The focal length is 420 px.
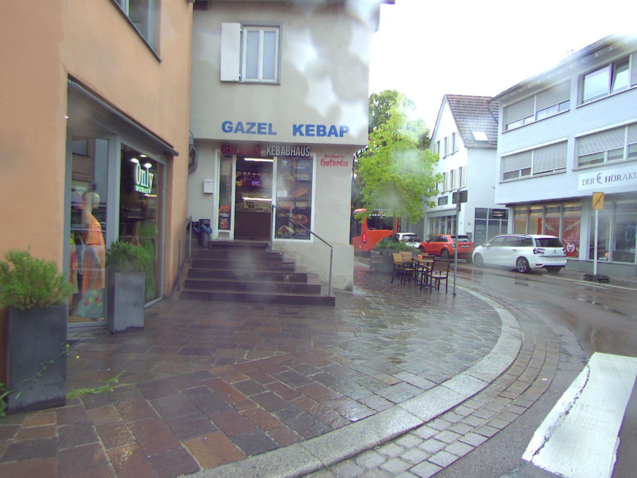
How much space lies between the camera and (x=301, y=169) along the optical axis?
33.8 feet

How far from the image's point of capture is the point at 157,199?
7.86 m

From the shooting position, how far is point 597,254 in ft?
64.3

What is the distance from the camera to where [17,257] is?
10.4ft

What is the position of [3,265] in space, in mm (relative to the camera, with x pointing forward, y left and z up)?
(3294, 2613, -214)

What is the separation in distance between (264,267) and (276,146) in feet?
10.3

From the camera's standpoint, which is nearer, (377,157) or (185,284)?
(185,284)

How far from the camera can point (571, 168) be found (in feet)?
64.5

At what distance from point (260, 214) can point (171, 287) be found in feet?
20.4

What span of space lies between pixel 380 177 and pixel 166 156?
8.63 metres

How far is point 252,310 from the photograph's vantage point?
26.3 feet

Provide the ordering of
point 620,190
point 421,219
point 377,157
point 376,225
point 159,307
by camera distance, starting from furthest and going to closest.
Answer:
point 421,219 → point 376,225 → point 620,190 → point 377,157 → point 159,307

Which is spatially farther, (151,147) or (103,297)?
(151,147)

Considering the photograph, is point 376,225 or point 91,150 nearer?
point 91,150

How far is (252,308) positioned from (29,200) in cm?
484

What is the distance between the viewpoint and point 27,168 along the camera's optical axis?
11.9 ft

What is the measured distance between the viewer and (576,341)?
20040mm

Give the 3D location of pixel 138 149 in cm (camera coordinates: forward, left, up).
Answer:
(663, 294, 140)

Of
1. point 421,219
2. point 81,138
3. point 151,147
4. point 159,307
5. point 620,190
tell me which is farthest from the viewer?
point 421,219

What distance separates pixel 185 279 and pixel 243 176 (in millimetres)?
6603

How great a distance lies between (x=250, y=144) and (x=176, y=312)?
4.41 metres

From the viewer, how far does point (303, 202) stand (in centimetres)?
1041

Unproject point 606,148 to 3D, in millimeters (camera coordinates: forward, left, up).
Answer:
(18286, -11986, 3638)
